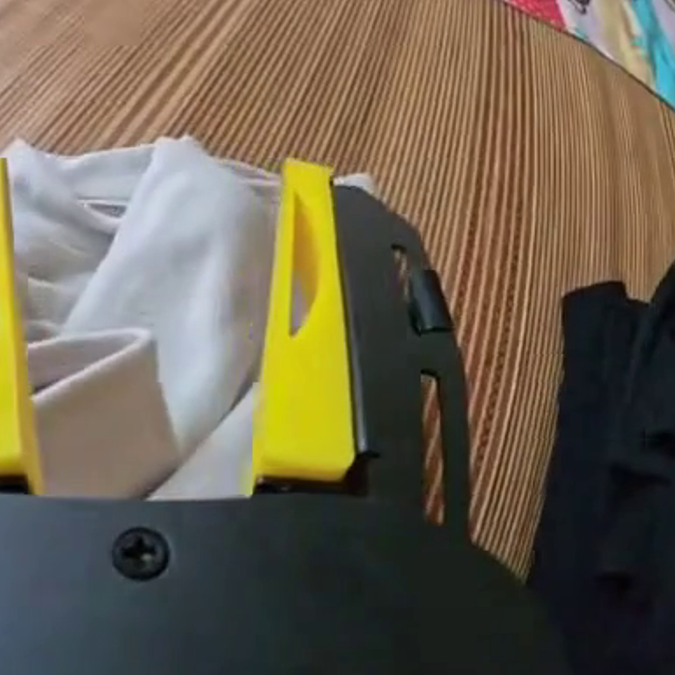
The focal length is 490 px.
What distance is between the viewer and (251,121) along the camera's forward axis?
452mm

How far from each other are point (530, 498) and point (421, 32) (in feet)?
1.854

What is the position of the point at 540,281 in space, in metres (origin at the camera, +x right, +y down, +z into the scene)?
(0.220, -0.046, 0.532)

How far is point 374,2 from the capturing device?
586 mm

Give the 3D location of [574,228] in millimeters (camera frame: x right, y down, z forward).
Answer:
(291, -107, 581)

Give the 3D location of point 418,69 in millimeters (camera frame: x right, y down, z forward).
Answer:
(121, -319, 571)

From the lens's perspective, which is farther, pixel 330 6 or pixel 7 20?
pixel 330 6

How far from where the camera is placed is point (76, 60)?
0.394 metres

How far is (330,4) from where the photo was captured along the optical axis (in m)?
0.552

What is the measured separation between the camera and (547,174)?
0.592 metres

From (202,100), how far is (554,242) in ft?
1.388

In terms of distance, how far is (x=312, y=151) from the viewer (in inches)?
18.42

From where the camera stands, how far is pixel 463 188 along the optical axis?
0.532 metres

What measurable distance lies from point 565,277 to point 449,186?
0.168 m

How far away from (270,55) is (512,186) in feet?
1.042

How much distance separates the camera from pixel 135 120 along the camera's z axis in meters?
0.402

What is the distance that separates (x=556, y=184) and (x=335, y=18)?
13.69 inches

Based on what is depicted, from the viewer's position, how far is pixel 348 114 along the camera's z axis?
1.644 feet
